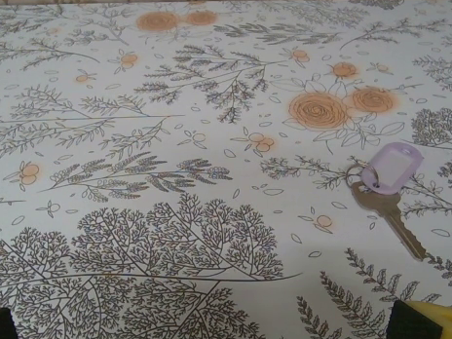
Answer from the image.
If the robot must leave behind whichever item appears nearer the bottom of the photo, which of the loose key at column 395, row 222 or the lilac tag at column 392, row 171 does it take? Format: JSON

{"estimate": "the lilac tag"}

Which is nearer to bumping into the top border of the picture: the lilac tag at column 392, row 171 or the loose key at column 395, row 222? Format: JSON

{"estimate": "the lilac tag"}

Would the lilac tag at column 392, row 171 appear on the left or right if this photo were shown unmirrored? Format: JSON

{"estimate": "right"}

